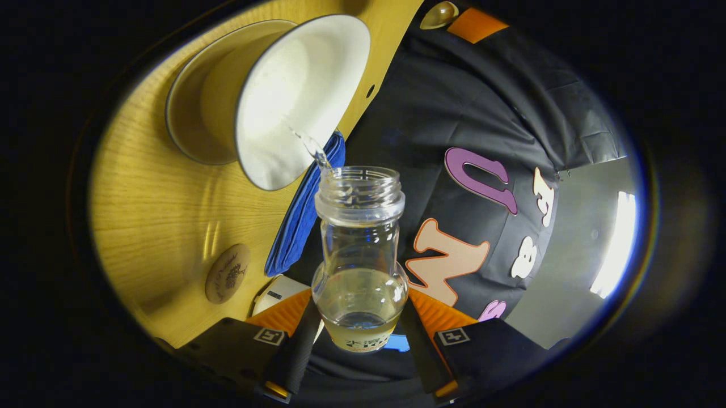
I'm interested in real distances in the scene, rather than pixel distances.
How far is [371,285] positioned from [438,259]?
0.53m

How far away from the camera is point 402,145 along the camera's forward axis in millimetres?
610

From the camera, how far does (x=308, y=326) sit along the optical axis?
0.09m

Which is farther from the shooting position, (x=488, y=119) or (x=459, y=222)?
(x=488, y=119)

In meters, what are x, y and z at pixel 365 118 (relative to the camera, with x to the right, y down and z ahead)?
(0.005, -0.394, 0.617)

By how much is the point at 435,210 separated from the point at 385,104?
51.8 centimetres

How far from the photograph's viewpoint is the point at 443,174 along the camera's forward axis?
0.60 meters

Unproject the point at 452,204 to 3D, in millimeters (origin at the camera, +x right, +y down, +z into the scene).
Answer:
(307, -20, 582)

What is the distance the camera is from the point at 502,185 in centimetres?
61.7

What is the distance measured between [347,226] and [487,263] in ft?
2.38

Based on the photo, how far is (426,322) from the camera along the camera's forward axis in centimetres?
8.4

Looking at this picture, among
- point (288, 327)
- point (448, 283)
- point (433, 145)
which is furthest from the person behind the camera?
point (433, 145)

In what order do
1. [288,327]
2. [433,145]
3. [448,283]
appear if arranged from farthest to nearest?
1. [433,145]
2. [448,283]
3. [288,327]

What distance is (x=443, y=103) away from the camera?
0.65m

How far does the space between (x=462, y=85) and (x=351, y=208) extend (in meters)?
1.08

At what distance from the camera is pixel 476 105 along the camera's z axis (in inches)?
25.70

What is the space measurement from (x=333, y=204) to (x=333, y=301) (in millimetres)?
68

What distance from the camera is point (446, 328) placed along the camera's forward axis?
0.07 m

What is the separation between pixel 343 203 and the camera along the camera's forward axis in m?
0.08

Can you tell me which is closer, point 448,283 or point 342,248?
point 342,248

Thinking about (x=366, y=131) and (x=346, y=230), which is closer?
(x=346, y=230)

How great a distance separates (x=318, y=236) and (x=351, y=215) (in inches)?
18.84

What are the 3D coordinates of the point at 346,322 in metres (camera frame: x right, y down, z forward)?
(-0.011, 0.081, 0.093)
